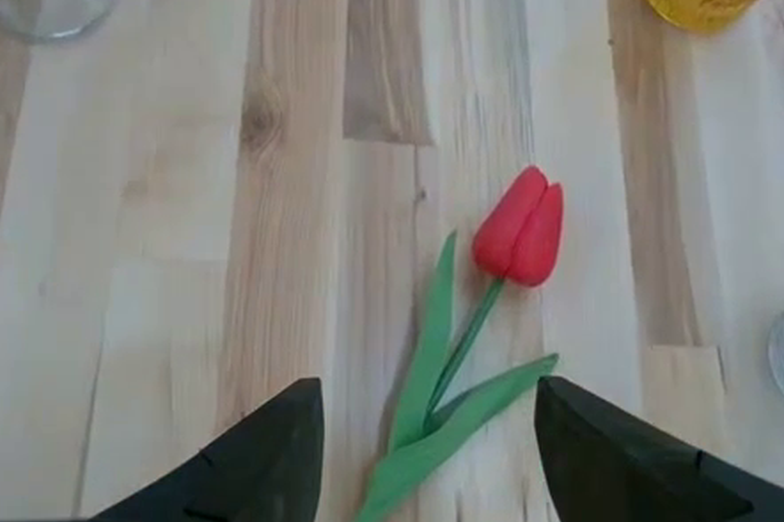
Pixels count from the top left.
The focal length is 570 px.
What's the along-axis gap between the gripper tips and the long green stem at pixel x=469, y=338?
0.117 m

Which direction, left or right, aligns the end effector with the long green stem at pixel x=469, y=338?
Right

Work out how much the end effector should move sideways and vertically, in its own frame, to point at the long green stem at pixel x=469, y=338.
Right: 0.026 m / down: 0.038 m

